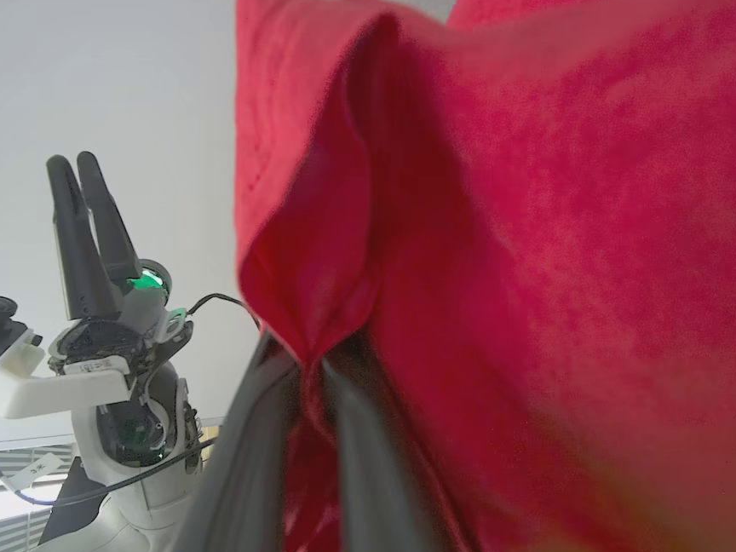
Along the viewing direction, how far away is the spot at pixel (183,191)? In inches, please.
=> 25.3 in
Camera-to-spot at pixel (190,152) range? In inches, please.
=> 24.7 in
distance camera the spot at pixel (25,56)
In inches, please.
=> 21.4 in
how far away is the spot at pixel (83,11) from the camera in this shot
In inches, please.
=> 21.3 in
